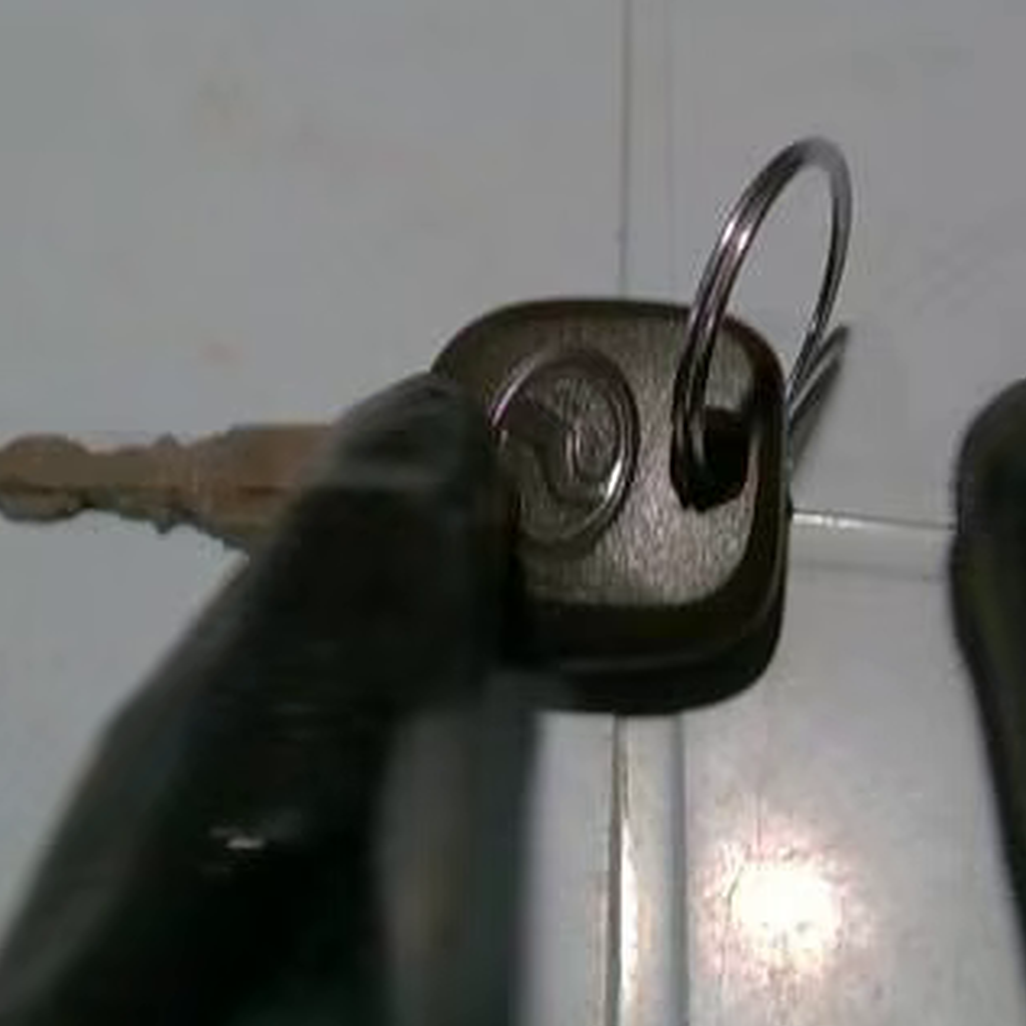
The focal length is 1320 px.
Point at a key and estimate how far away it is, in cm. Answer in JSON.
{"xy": [652, 574], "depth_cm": 10.5}
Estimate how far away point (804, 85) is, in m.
0.153
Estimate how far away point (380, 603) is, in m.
0.076
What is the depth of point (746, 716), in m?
0.107
